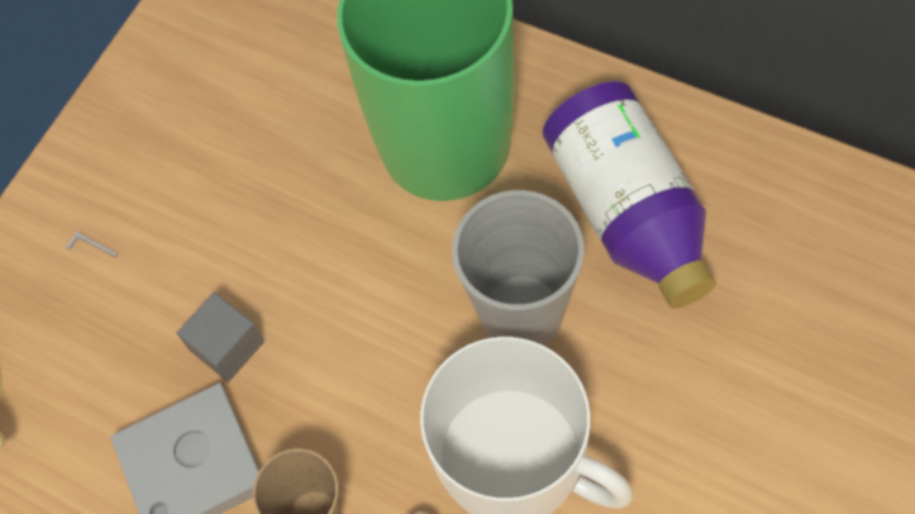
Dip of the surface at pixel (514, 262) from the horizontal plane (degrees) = 83
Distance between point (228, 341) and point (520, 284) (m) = 0.179
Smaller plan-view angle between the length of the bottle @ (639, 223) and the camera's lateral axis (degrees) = 66
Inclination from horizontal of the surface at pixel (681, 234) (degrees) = 37
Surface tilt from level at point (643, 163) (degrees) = 10
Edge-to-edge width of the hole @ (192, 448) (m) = 0.022
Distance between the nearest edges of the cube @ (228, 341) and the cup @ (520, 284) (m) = 0.128
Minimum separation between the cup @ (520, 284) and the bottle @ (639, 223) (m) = 0.028
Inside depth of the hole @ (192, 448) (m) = 0.005
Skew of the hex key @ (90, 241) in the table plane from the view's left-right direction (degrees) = 29
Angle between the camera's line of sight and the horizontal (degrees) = 66
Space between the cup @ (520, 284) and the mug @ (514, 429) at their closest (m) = 0.012
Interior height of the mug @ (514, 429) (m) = 0.076
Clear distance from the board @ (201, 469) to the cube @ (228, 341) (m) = 0.005
